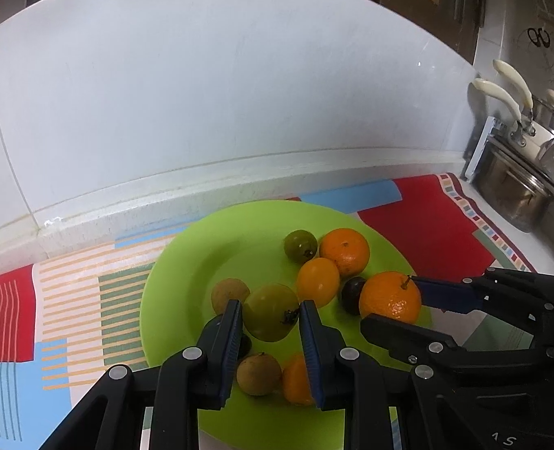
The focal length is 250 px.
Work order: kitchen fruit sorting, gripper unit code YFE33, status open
Prompt: Say the depth of point (347, 245). Give it in cm. Tell me briefly.
Response: That's 18.8 cm.

Prompt: Measure how much further back point (343, 100) is relative to point (150, 312). Give it in cm. Tell me briefly.
Response: Something like 9.1 cm.

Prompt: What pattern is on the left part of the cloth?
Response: Stripes

Prompt: does the lime green plate at (192, 260) exceed 10 cm in distance from the camera
Yes or no?
Response: yes

Prompt: Which is closest to the camera between the white backsplash at (212, 89) and the yellow-green fruit at (270, 313)? Tell me briefly.
Response: It looks like the yellow-green fruit is nearer.

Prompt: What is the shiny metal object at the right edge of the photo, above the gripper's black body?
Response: It is a metal cooking pot.

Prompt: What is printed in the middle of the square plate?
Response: The plate is round, not square, and no print can be seen on it.

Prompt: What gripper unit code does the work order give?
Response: The gripper unit code is YFE33.

